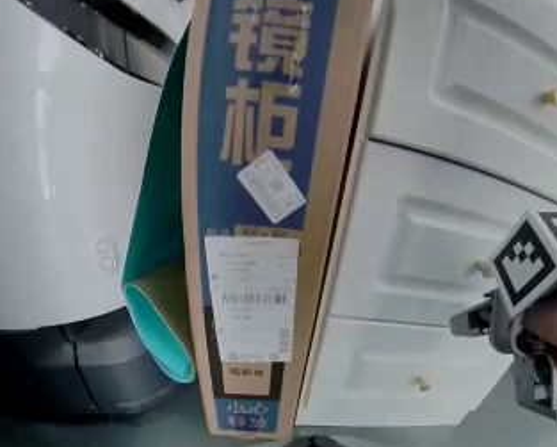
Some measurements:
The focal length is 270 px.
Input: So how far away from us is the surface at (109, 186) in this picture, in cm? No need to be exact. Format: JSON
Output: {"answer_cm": 35}
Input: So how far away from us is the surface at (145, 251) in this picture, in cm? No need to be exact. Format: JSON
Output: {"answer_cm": 33}
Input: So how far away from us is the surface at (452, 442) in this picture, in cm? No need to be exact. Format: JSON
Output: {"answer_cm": 39}
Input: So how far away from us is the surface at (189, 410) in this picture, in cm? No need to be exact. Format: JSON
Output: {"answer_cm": 44}
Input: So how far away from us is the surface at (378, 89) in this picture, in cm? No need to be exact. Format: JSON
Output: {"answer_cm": 25}
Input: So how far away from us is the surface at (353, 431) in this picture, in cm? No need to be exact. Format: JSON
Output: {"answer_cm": 42}
